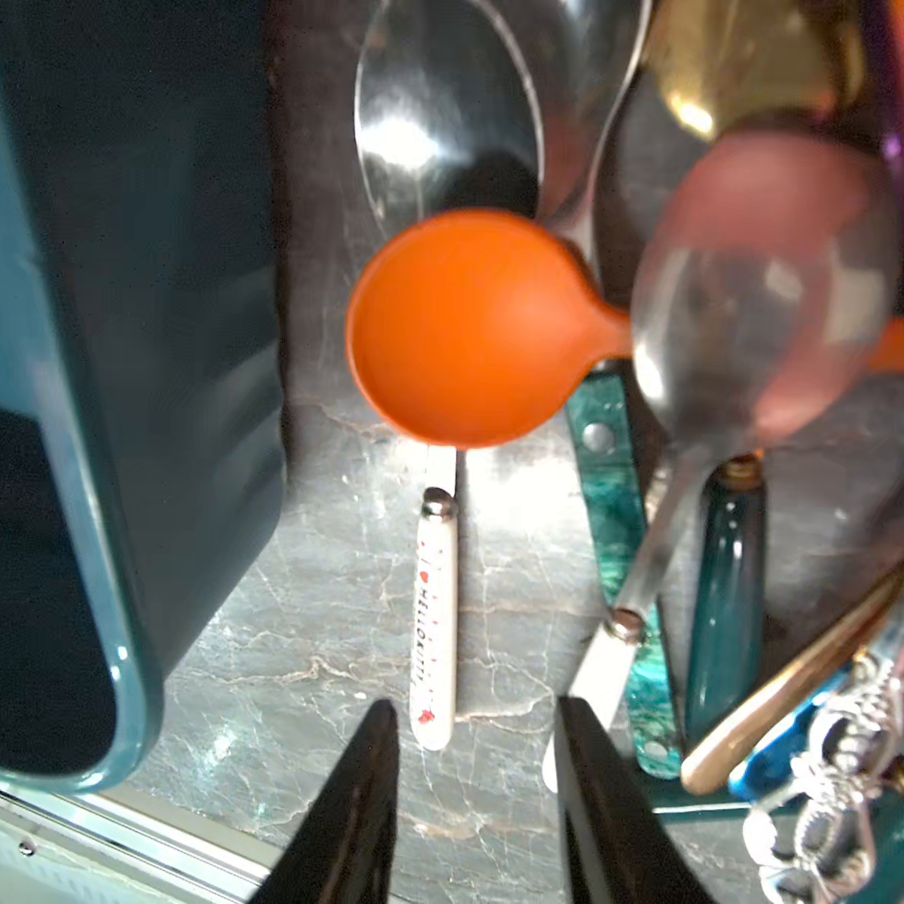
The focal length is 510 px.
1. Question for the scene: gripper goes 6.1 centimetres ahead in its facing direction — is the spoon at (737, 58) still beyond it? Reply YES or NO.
NO.
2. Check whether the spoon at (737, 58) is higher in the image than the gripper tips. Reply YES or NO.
YES.
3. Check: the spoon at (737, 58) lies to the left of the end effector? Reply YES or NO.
NO.
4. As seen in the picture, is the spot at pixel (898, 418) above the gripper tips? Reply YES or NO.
YES.
